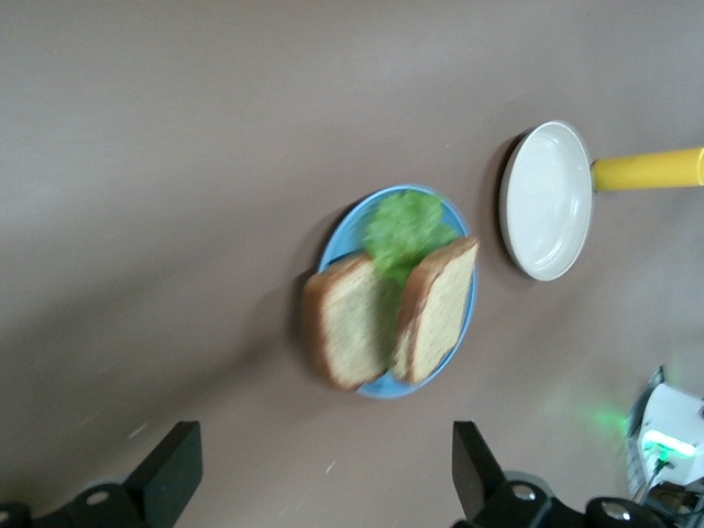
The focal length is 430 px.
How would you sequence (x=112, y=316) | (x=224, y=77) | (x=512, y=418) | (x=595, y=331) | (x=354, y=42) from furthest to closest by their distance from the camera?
1. (x=595, y=331)
2. (x=512, y=418)
3. (x=354, y=42)
4. (x=224, y=77)
5. (x=112, y=316)

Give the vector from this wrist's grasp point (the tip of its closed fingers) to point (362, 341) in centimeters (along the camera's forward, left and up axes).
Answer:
(17.8, -1.6, 0.4)

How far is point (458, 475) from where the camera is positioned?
0.142 m

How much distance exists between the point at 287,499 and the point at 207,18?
37.8cm

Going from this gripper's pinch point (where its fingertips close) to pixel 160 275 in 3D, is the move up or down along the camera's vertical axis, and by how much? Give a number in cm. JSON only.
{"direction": "up", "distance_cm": 5.8}

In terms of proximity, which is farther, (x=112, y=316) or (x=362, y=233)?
(x=362, y=233)

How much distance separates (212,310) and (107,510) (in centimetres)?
21.6

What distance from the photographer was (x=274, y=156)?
1.069 feet

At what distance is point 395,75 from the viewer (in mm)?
391

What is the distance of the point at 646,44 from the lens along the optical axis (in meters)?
0.726

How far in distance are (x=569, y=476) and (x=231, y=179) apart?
72.2cm

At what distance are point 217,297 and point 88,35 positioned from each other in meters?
0.178

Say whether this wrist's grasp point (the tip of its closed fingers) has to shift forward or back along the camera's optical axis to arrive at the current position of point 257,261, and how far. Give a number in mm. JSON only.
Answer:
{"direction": "forward", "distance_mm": 161}

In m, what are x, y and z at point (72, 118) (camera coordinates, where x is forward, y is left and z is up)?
(0.246, 0.165, 0.088)

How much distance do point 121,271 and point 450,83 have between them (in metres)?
0.355

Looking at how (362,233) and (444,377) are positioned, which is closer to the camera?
(362,233)

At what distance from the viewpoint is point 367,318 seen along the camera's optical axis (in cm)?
34.5

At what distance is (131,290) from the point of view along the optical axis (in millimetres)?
274

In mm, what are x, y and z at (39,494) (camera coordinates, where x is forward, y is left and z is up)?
(253, 189, -135)

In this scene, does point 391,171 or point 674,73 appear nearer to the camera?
point 391,171

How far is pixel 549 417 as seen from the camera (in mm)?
638

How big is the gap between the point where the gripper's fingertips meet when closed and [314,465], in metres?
0.242

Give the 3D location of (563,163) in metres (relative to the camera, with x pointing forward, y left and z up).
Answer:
(0.555, -0.273, 0.138)

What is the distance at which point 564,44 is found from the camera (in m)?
0.565

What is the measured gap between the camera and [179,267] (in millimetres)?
291

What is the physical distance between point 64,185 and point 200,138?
0.289ft

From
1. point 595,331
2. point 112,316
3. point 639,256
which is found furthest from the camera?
point 639,256
